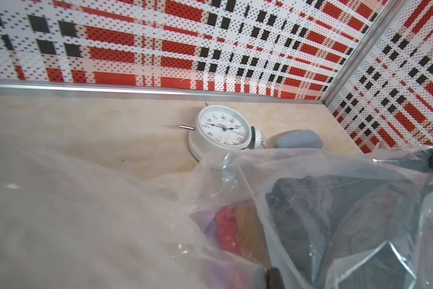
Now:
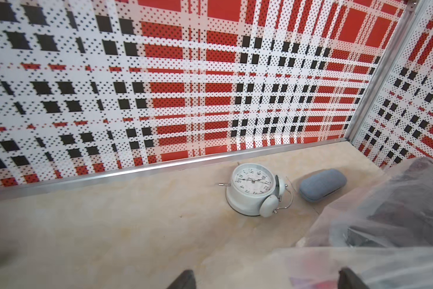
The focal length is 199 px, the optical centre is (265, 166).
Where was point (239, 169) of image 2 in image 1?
[207, 111]
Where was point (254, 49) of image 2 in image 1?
out of view
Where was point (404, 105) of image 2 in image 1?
[387, 76]
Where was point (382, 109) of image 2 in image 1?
[364, 77]
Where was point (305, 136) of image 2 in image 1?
[283, 90]
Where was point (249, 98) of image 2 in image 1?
[227, 21]
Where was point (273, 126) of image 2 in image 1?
[250, 69]
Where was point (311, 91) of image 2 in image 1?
[300, 34]
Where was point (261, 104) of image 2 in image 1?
[241, 34]
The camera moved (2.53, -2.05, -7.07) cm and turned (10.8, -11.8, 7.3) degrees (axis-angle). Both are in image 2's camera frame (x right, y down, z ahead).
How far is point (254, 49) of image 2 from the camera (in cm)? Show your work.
Match in image 1: out of view, so can't triangulate
Depth: about 46.9 cm
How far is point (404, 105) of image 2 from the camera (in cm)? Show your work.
Match in image 1: (387, 76)
Lens distortion: small, but non-square pixels can throw off triangulation
Depth: about 66.6 cm
